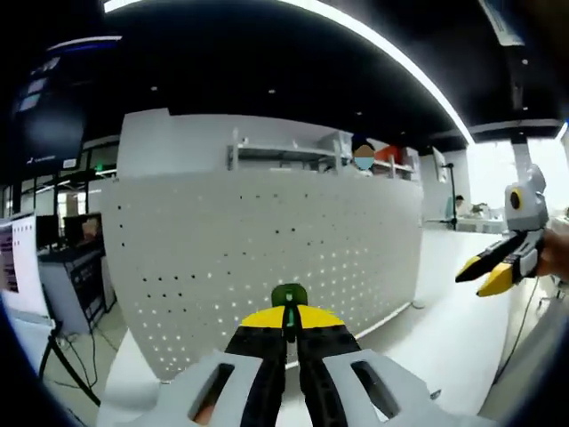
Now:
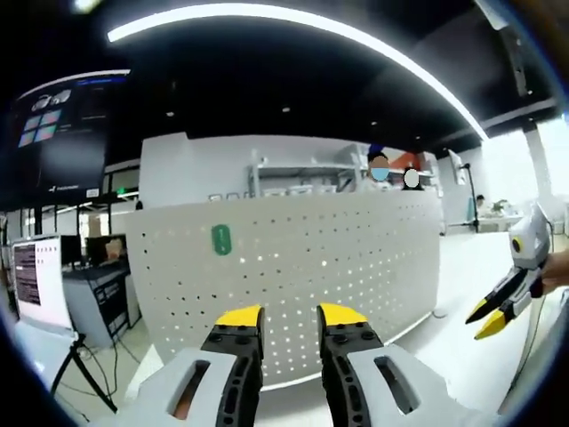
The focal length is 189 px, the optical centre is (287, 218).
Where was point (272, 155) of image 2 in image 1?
[253, 136]
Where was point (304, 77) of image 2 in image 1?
[295, 61]
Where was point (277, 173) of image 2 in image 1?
[257, 154]
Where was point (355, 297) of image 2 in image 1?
[338, 282]
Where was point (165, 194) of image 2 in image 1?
[143, 171]
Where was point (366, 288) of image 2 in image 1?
[349, 273]
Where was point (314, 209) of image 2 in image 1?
[300, 188]
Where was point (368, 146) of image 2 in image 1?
[351, 135]
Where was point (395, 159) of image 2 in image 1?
[377, 151]
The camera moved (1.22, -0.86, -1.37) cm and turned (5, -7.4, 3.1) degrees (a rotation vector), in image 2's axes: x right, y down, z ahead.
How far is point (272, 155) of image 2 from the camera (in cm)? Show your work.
Match in image 1: (253, 136)
Lens distortion: too large to triangulate
Depth: about 289.2 cm
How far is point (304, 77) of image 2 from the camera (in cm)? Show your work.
Match in image 1: (295, 61)
Lens distortion: too large to triangulate
Depth: about 179.1 cm
